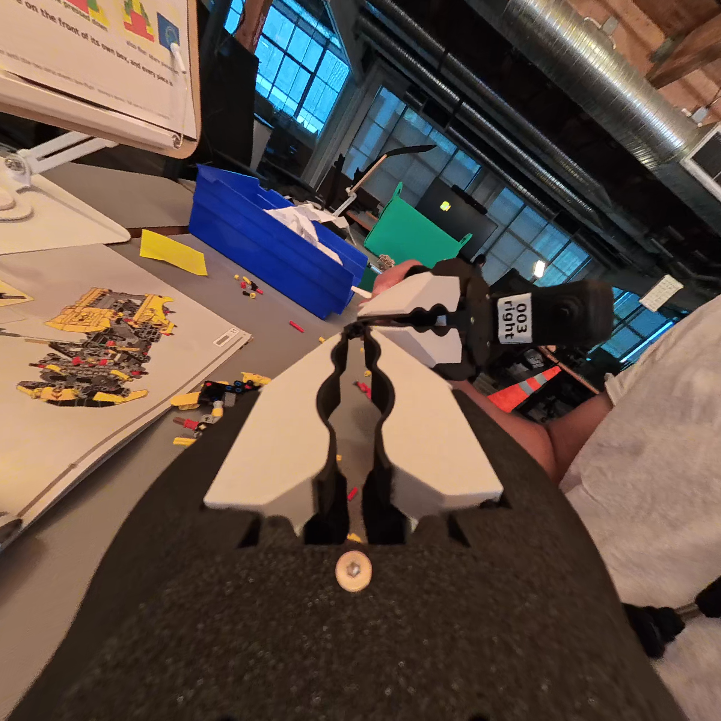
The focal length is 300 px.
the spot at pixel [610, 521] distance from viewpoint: 27 cm
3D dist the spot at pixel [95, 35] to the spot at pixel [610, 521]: 59 cm
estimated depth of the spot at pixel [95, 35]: 24 cm
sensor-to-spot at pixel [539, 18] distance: 245 cm
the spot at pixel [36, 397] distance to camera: 18 cm
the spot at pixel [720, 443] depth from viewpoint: 22 cm
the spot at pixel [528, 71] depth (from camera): 386 cm
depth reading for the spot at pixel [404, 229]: 136 cm
